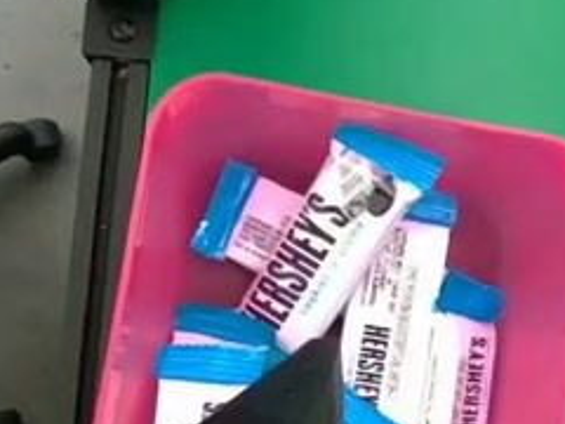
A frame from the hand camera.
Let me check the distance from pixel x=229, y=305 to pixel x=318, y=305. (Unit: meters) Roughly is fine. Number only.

0.03

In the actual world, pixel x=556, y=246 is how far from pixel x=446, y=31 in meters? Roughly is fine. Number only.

0.10

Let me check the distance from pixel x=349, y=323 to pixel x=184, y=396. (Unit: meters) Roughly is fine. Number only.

0.06

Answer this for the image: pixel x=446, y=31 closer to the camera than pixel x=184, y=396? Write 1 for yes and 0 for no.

0

